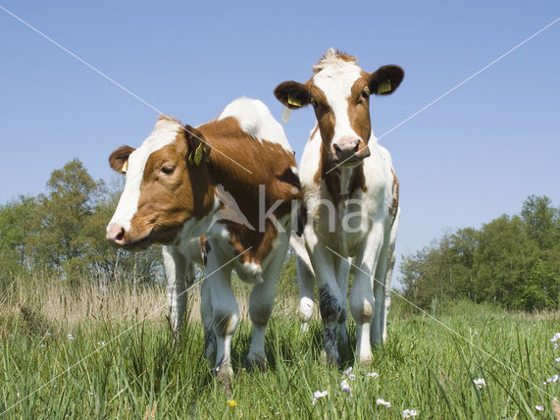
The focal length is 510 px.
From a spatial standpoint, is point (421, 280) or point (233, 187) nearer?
point (233, 187)

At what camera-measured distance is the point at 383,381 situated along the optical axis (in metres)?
3.48

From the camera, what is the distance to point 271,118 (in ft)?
17.8

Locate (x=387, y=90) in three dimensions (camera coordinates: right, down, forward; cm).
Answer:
(106, -117, 498)

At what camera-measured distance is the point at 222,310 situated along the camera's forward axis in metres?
4.34

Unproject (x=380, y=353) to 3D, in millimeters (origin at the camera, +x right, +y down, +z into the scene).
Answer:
(924, 1326, 4683)

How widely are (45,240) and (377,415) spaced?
40987mm

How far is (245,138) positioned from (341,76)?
1.08 m

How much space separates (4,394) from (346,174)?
3.14m

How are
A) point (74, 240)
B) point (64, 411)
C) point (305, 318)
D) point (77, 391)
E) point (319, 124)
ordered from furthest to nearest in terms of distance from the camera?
point (74, 240)
point (305, 318)
point (319, 124)
point (77, 391)
point (64, 411)

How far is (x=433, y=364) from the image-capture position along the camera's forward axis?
348 cm

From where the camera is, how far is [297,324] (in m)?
6.35

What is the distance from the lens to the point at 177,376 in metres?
3.36

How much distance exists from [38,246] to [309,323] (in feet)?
124

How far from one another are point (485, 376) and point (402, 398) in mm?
508

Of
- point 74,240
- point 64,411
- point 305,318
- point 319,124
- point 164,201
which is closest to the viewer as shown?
point 64,411

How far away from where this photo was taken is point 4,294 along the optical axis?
10.7 meters

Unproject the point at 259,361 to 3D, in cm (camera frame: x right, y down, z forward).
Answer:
(-19, 137, 460)

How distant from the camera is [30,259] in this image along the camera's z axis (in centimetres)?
1452

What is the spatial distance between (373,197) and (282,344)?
1809mm

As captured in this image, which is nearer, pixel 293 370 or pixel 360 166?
pixel 293 370

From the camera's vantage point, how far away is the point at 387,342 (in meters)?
4.86

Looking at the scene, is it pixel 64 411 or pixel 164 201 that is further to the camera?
pixel 164 201
